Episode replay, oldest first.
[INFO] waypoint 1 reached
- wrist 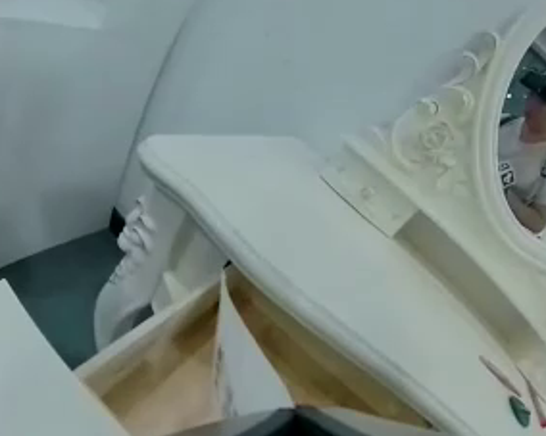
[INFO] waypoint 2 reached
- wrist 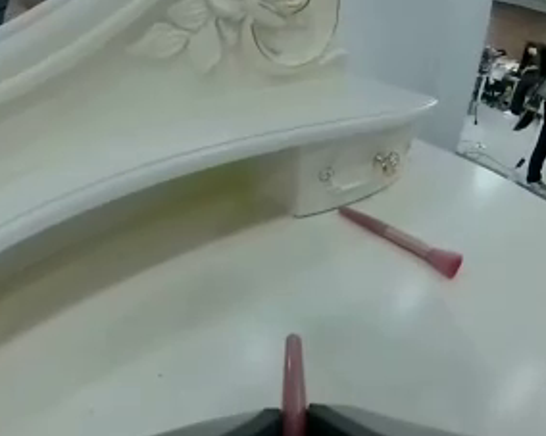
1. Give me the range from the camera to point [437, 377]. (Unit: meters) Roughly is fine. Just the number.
0.14
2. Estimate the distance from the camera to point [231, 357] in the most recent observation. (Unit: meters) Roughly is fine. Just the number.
0.16
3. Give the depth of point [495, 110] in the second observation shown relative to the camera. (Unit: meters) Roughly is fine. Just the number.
3.64
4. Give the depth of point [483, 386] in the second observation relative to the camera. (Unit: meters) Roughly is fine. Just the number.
0.13
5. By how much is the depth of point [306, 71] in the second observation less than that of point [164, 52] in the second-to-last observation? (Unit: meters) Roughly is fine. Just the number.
0.50
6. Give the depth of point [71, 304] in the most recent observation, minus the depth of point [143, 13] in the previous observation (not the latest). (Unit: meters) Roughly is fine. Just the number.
-0.48
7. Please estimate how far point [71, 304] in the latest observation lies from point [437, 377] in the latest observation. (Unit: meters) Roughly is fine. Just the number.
0.26
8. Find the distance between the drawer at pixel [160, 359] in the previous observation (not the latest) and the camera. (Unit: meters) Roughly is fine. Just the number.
0.26
